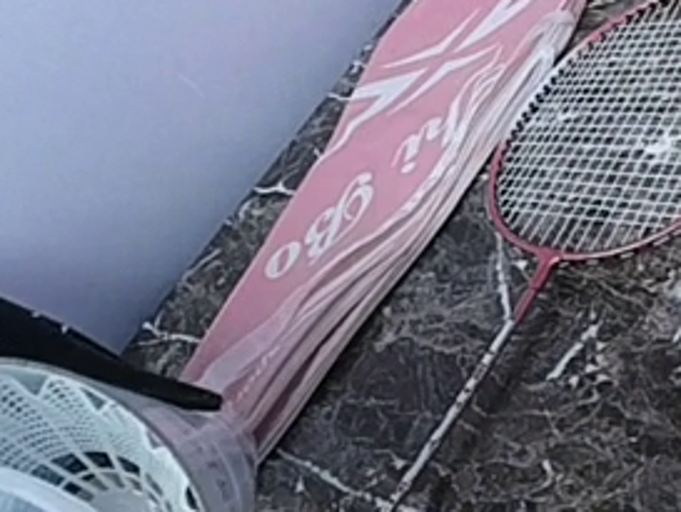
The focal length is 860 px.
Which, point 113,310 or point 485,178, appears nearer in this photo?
point 485,178

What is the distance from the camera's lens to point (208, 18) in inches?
31.07

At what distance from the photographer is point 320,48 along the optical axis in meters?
0.863

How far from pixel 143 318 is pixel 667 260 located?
0.520 metres

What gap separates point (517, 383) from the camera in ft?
1.490

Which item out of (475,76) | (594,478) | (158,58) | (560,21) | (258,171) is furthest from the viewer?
(258,171)

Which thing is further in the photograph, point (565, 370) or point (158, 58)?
point (158, 58)

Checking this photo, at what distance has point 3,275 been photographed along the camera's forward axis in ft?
2.366

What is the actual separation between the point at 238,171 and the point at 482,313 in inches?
15.51

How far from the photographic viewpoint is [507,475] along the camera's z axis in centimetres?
42.0

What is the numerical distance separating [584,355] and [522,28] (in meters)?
0.303

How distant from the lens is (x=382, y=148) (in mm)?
681

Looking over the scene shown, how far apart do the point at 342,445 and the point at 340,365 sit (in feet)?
0.215

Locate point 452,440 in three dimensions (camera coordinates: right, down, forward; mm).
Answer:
(62, 99, 457)

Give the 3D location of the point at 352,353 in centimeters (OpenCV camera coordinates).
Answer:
(0.8, 6.3, 55.8)

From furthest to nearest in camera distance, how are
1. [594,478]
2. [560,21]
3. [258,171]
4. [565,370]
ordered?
1. [258,171]
2. [560,21]
3. [565,370]
4. [594,478]

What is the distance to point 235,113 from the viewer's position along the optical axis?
823 millimetres

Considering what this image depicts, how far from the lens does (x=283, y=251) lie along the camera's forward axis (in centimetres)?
67.3

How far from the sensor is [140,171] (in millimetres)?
779

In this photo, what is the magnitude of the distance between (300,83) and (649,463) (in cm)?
58.4

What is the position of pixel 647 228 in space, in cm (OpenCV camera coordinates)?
(17.1, -1.5, 45.6)

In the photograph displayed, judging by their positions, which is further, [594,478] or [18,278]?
[18,278]

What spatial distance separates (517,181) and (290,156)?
0.294 meters
